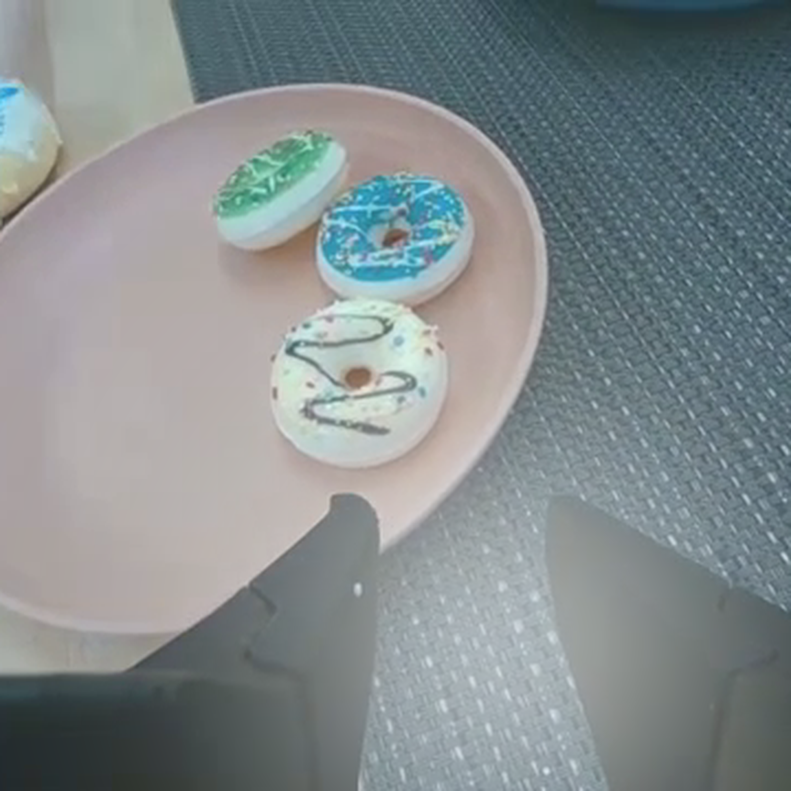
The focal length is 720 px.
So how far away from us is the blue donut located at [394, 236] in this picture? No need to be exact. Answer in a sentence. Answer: The depth is 9 inches.
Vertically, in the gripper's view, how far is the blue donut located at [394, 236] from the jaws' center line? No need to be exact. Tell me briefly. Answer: 1 inch up.
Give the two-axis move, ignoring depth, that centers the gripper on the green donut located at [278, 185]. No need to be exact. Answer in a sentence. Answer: Move 2 inches left and 2 inches up to align with the green donut located at [278, 185].
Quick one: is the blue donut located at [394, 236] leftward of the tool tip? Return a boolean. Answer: True
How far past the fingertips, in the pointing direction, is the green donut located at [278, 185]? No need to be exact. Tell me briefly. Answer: 5 inches more.
